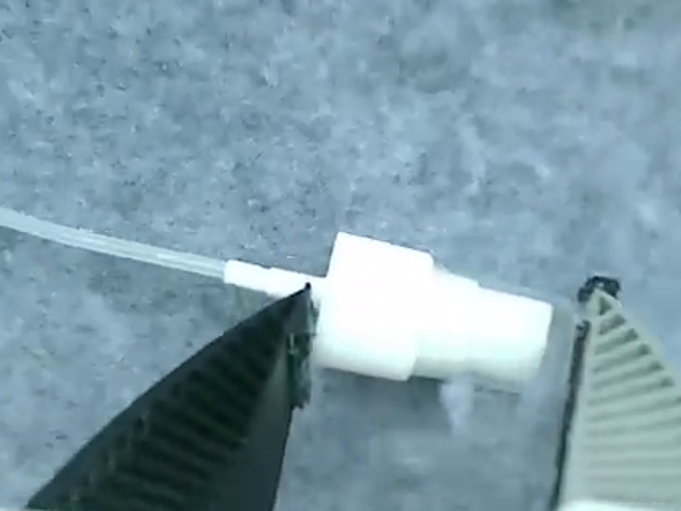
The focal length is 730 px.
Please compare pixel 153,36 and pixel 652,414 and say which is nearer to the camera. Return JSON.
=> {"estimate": "pixel 652,414"}
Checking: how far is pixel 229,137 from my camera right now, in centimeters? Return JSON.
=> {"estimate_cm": 12.8}
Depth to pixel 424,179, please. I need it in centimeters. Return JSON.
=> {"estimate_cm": 12.5}
